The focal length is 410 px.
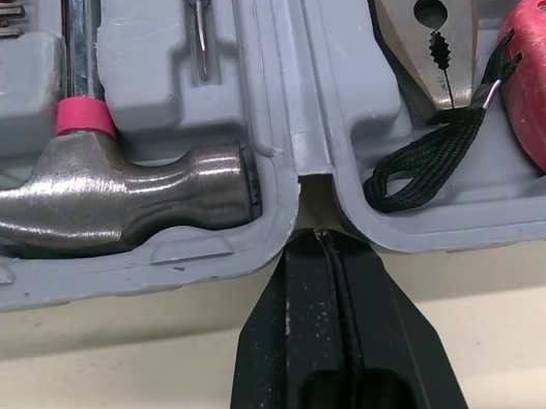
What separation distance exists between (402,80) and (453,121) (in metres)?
0.016

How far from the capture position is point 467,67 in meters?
0.097

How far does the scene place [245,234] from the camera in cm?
8.1

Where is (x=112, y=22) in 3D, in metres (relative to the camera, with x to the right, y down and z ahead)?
(-0.039, -0.045, 0.101)

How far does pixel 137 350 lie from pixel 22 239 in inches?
1.38

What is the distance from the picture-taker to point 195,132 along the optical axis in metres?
0.100

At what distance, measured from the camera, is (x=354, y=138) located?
9.5 cm

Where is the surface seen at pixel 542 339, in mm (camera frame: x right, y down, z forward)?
(65, 33, 94)

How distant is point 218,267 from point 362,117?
4.7 centimetres

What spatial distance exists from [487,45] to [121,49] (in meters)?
0.097

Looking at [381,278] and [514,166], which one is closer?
[381,278]

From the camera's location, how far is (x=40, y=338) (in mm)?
97

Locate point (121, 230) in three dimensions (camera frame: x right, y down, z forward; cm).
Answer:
(-3.1, 0.5, 8.5)

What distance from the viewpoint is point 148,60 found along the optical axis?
0.099 m

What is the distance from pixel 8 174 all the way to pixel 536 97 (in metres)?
0.129

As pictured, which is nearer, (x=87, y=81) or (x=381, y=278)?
(x=381, y=278)

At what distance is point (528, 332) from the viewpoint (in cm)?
9.4

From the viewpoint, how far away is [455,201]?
9.6cm

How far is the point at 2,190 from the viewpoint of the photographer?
0.087 meters

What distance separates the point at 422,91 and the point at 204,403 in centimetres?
8.9
